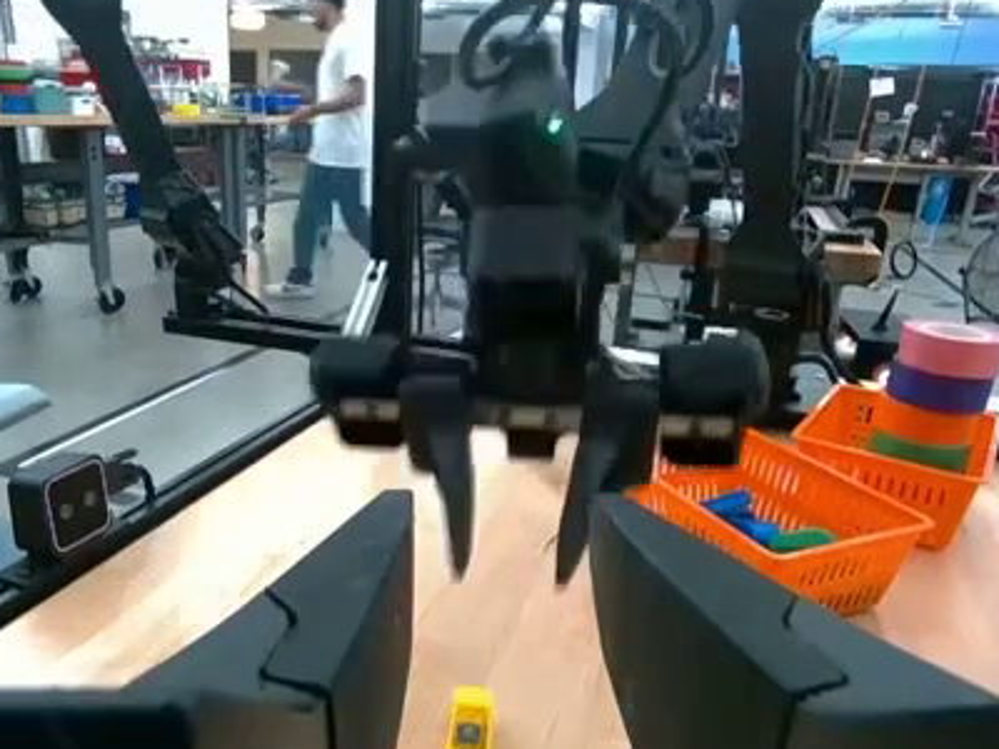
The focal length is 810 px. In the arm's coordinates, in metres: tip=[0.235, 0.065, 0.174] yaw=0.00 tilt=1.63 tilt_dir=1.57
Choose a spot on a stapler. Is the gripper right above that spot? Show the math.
Stapler: at (470, 730)
Spot straight below the gripper: below the image
Offset right in the image ≈ 0.008 m
Offset up in the image ≈ 0.173 m
Image right, in the arm's axes = (cos(yaw), sin(yaw)) = (cos(0.00), sin(0.00)) = (1.000, 0.000)
Image up, in the arm's axes = (-sin(yaw), cos(yaw)) = (0.000, 1.000)
Move = offset right * image right + offset up * image up = 0.008 * (1.000, 0.000) + 0.173 * (0.000, 1.000) = (0.008, 0.173) m
Goal = tip + move = (0.235, 0.065) + (0.008, 0.173) = (0.243, 0.238) m
Length of the move = sqrt(0.008^2 + 0.173^2) = 0.173 m
Lined up (within 0.02 m)? 0.173 >= 0.02, so no
